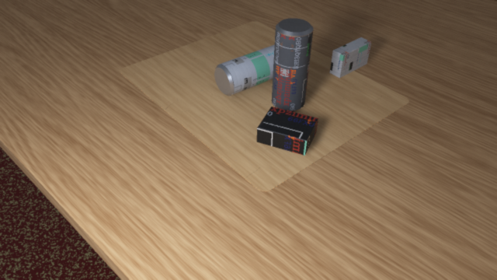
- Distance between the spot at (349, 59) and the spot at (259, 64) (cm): 16.1
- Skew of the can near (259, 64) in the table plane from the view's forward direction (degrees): 53
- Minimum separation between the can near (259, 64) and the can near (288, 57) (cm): 2.8
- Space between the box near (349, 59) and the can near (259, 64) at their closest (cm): 6.5
